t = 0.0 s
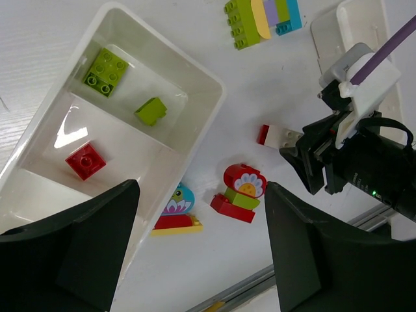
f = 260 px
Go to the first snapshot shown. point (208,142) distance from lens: 15 in.
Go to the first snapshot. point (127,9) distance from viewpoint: 9 in.
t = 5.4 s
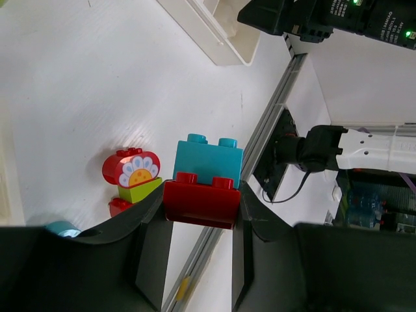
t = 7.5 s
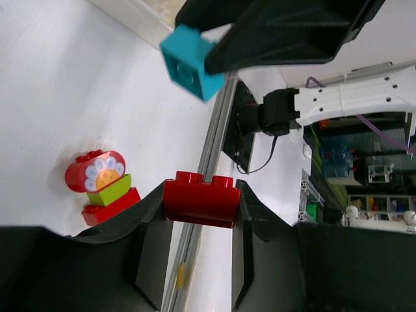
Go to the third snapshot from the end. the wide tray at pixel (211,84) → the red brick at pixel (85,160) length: 7 in.
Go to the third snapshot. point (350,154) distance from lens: 162 in.
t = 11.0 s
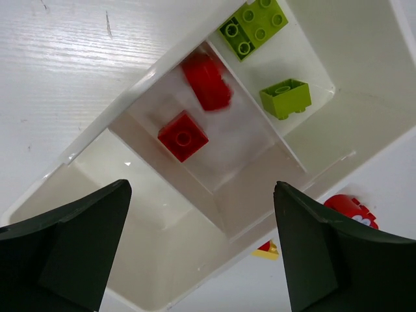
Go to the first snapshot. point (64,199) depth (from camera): 13 in.
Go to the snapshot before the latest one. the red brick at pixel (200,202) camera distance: 4 in.
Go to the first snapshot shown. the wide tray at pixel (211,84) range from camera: 11 in.
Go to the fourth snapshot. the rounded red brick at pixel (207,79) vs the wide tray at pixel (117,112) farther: The rounded red brick.
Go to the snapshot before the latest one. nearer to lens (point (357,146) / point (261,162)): Point (261,162).
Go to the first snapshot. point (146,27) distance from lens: 9 in.
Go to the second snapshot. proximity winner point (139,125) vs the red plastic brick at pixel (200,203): The red plastic brick at pixel (200,203).
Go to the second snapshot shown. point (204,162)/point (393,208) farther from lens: Point (393,208).
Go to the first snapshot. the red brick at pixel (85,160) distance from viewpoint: 12 in.
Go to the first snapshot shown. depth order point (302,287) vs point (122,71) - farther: Point (122,71).
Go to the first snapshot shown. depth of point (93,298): 4 in.
